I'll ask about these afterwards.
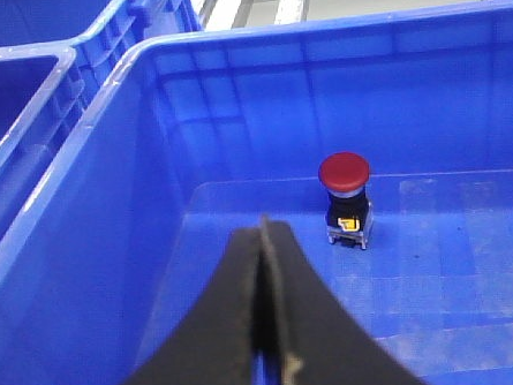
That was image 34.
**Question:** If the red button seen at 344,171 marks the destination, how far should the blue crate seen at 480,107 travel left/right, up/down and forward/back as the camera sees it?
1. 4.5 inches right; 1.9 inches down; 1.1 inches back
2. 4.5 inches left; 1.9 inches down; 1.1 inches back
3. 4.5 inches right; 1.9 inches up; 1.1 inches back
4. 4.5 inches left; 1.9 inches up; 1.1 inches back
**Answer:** 2.

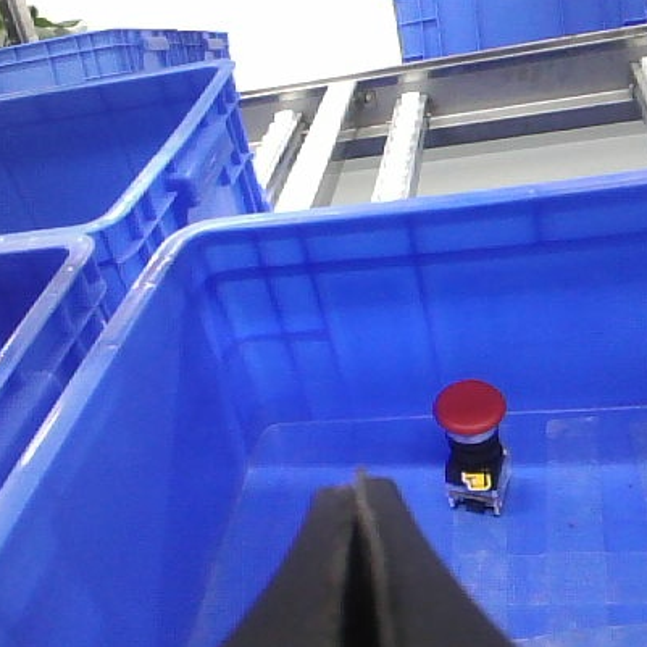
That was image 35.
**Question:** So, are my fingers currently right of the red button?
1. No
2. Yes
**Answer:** 1.

